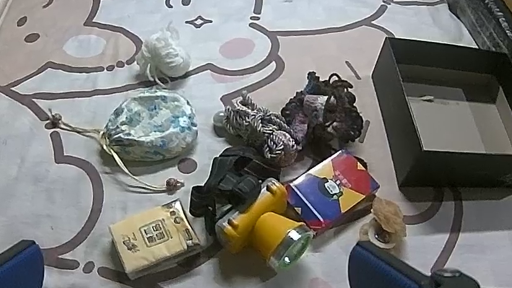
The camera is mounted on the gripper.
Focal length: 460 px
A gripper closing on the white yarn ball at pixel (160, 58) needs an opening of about 5.7 cm.
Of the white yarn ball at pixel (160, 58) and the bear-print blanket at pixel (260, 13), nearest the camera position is the white yarn ball.
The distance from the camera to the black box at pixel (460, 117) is 53.7 cm.
